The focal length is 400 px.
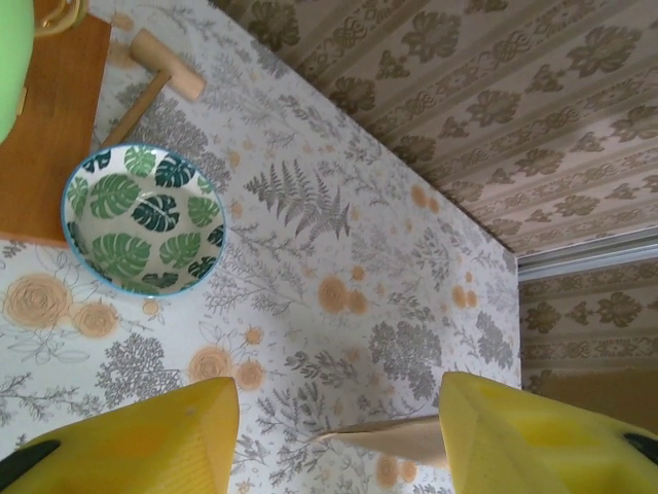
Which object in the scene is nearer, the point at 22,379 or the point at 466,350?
the point at 22,379

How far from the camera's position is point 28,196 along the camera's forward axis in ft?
0.95

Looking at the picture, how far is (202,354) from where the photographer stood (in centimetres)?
36.5

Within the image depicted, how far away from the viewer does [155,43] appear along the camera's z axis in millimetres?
378

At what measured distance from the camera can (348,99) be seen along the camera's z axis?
0.58 m

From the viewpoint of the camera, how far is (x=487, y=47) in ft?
1.57

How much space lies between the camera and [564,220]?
74.5 cm

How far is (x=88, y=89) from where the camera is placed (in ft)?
1.10

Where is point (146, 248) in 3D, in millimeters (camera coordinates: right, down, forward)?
(-161, 1, 345)

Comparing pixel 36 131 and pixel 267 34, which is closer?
pixel 36 131

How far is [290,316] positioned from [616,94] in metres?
0.49

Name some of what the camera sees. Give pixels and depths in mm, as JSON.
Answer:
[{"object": "orange-brown wooden board", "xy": [51, 113], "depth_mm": 312}, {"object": "leaf-patterned bowl", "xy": [144, 219], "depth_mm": 349}, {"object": "wooden mallet", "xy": [157, 72], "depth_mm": 385}]

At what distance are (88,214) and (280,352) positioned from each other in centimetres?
22.1

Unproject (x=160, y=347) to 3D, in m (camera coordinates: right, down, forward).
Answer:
(-0.148, 0.086, 0.343)

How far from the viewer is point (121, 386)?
0.32 meters

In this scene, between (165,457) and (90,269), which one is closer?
(165,457)

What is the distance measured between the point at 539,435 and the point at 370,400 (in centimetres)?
44.4

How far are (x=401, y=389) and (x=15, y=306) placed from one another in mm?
426
